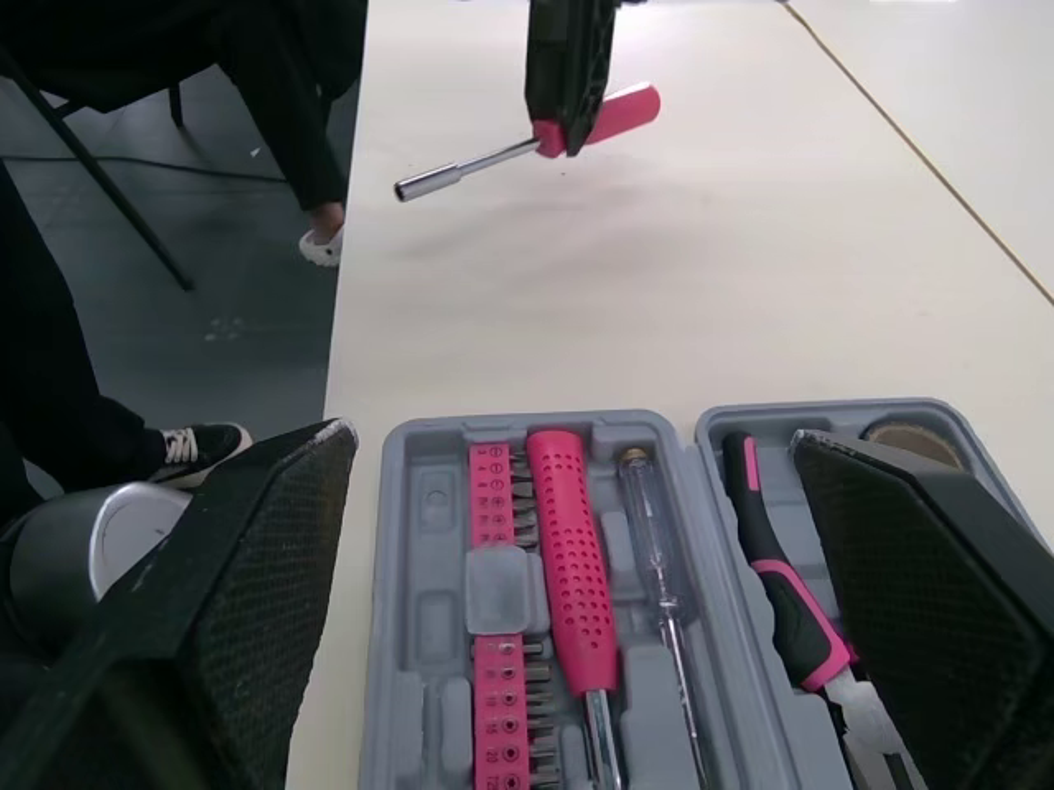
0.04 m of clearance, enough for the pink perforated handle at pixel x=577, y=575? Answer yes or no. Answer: yes
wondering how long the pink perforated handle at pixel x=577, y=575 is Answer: 0.098 m
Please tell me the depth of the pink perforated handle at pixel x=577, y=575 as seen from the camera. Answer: 0.222 m
